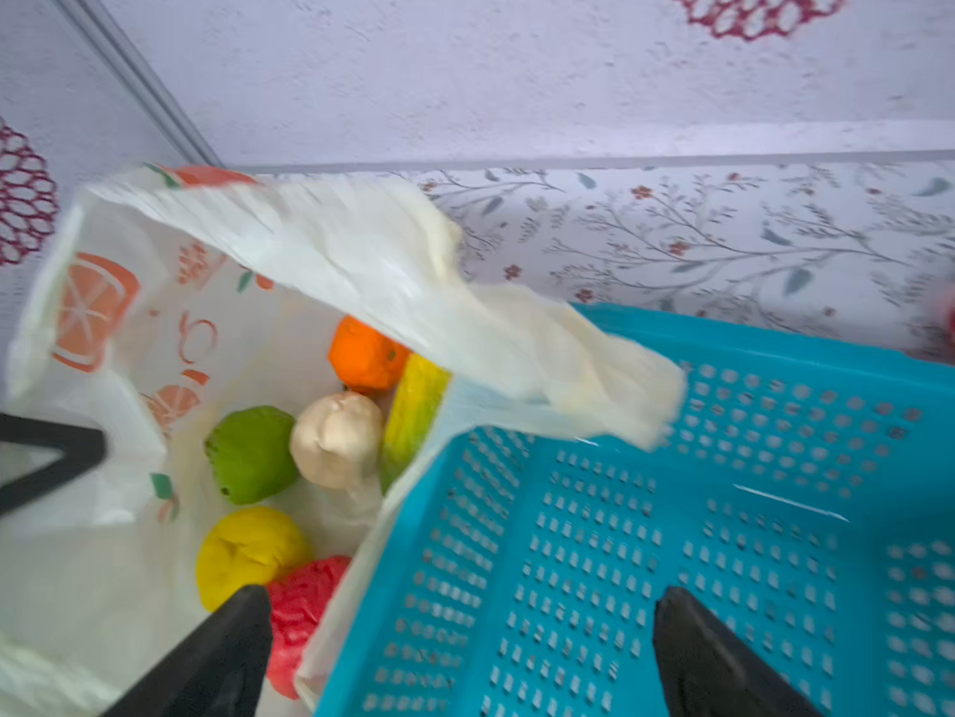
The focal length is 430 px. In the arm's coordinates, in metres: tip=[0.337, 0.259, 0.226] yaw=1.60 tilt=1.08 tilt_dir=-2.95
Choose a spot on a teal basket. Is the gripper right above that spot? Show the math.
Teal basket: pixel (858, 494)
Spot straight below the gripper: (561, 650)
Offset right in the image ≈ 0.175 m
Offset up in the image ≈ 0.066 m
Image right, in the arm's axes = (cos(yaw), sin(yaw)) = (cos(1.60), sin(1.60)) = (-0.029, 1.000)
Image up, in the arm's axes = (-sin(yaw), cos(yaw)) = (-1.000, -0.029)
Move = offset right * image right + offset up * image up = 0.175 * (-0.029, 1.000) + 0.066 * (-1.000, -0.029) = (-0.071, 0.173) m
Target = tip + move = (0.337, 0.259) + (-0.071, 0.173) = (0.266, 0.432) m
Length of the move = sqrt((-0.071)^2 + 0.173^2) = 0.187 m
Lined up (within 0.02 m)? 0.187 >= 0.02, so no
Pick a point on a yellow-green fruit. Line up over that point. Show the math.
Yellow-green fruit: pixel (246, 443)
Spot straight below the gripper: (561, 650)
Offset right in the image ≈ -0.210 m
Offset up in the image ≈ 0.126 m
Image right, in the arm's axes = (cos(yaw), sin(yaw)) = (cos(1.60), sin(1.60)) = (-0.029, 1.000)
Image up, in the arm's axes = (-sin(yaw), cos(yaw)) = (-1.000, -0.029)
Move = offset right * image right + offset up * image up = -0.210 * (-0.029, 1.000) + 0.126 * (-1.000, -0.029) = (-0.120, -0.214) m
Target = tip + move = (0.337, 0.259) + (-0.120, -0.214) = (0.217, 0.045) m
Length of the move = sqrt((-0.120)^2 + (-0.214)^2) = 0.245 m
Already lined up (within 0.02 m)? 0.245 >= 0.02, so no
